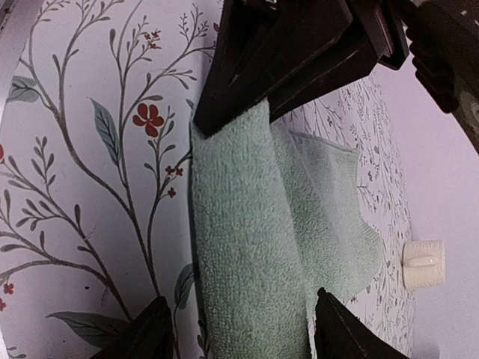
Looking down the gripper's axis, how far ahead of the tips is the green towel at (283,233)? Approx. 1.5 cm
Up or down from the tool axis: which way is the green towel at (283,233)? Up
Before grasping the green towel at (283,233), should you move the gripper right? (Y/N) Y
